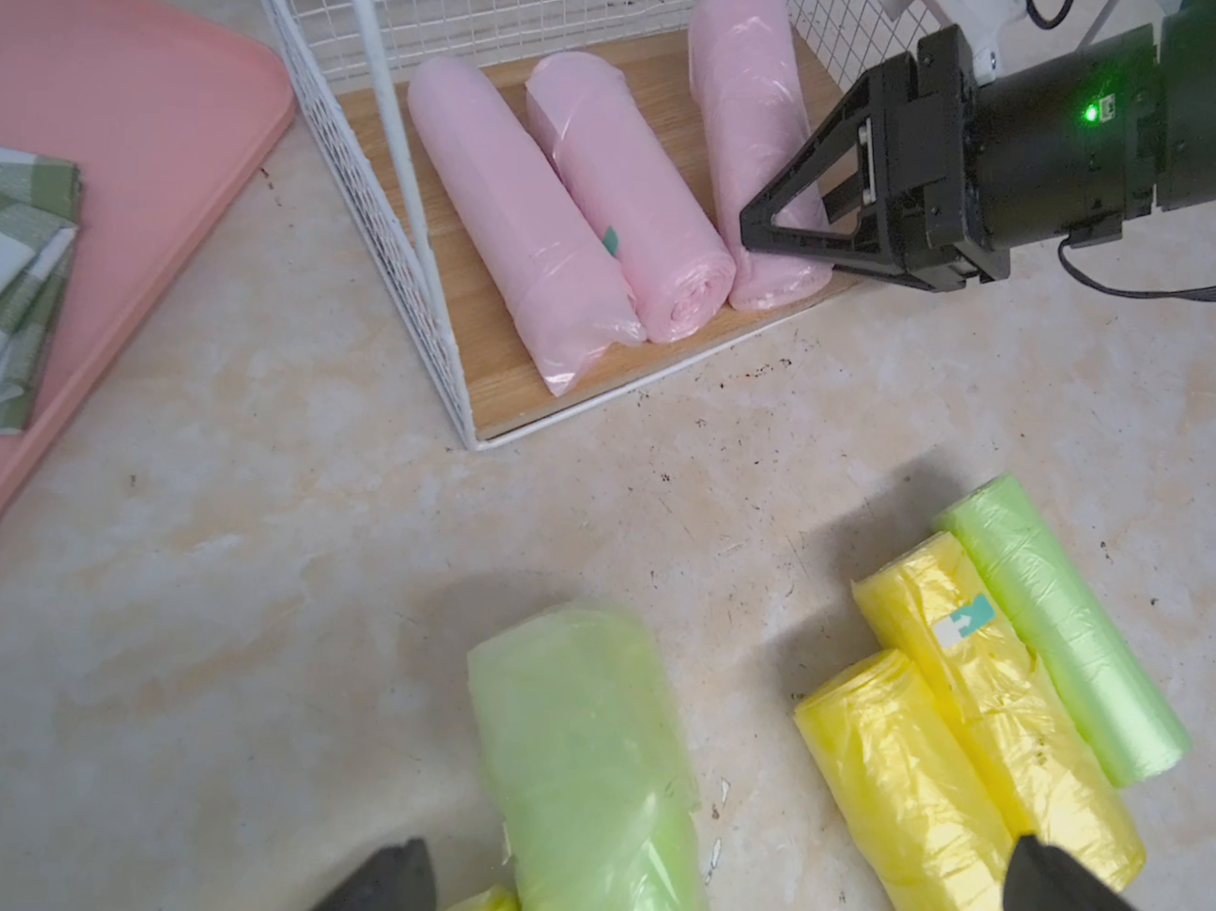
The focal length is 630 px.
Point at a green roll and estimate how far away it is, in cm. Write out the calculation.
Position in the image: (598, 789)
Edges: (510, 856), (697, 807)
Apparent span = √((697 − 510)² + (856 − 807)²) = 193 px
Physical span ≈ 6.1 cm
Distance = focal length × physical span / apparent span = 630 × 6.1 / 193 = 19.9 cm
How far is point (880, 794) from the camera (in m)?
0.226
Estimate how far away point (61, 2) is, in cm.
29.7
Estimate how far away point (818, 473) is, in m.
0.309
